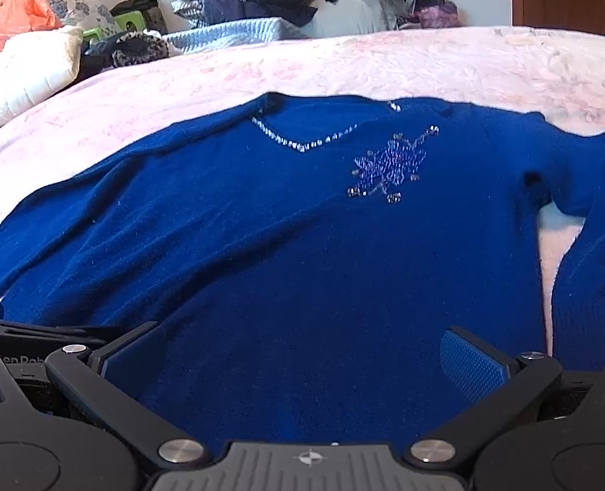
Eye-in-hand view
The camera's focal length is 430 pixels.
Tell me how far into the scene point <440, 55> sits, measured from the camera. Round it. approx. 57 centimeters
Compare point <250, 90> with point <55, 172>: which one is closer to the camera? point <55, 172>
Which is the more faraway one, point <171, 138> or point <282, 31>? point <282, 31>
Along the optical axis, what's the offset from point <336, 257> to point <433, 165>? Round it. approx. 6 centimeters
Distance from point <336, 257> to point <55, 172>? Round it. approx. 40 centimeters
